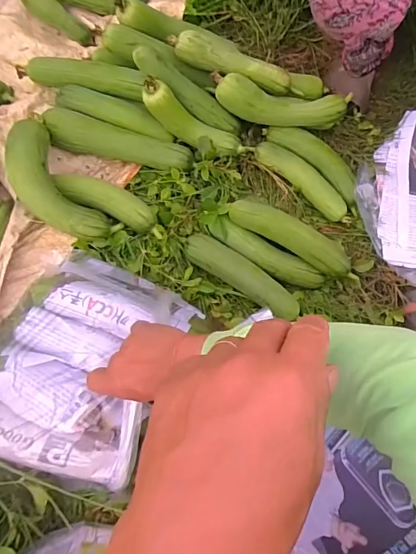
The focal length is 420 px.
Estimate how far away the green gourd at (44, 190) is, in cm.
69.0
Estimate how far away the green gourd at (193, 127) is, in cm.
75.7
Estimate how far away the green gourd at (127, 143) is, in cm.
75.1
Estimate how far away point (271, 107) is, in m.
0.751
